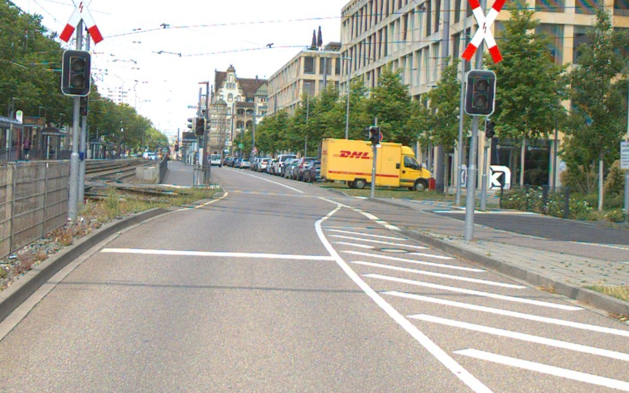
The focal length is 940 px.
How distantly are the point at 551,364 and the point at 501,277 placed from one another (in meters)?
5.52

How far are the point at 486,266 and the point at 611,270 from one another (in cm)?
181

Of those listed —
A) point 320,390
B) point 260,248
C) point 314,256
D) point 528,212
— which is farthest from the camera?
point 528,212

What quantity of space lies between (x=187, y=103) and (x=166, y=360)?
39.4 metres

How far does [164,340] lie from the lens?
24.8 feet

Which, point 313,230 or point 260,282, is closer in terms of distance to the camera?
point 260,282

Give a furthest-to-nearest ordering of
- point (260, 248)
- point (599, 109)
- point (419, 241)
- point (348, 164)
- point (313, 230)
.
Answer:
point (348, 164)
point (599, 109)
point (313, 230)
point (419, 241)
point (260, 248)

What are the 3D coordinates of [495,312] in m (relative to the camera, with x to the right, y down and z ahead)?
(1.78, 1.09, 9.55)

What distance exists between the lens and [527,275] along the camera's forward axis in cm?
1289

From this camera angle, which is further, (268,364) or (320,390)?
(268,364)

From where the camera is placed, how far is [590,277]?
11.9 m

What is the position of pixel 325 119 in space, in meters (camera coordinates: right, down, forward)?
(0.84, -5.83, 75.21)

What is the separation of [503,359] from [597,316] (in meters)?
2.58

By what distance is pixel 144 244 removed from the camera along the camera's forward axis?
14.9 metres

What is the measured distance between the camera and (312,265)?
12.9m

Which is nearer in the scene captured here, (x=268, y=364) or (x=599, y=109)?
(x=268, y=364)

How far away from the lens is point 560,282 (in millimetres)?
11831

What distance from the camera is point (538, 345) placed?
8.03 metres

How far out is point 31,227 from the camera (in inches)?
483

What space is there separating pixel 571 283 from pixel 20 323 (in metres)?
6.55

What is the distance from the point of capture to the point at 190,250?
14301 mm

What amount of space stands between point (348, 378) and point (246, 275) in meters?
5.26

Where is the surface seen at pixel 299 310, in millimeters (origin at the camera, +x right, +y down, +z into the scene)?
(-146, 1055, 9186)
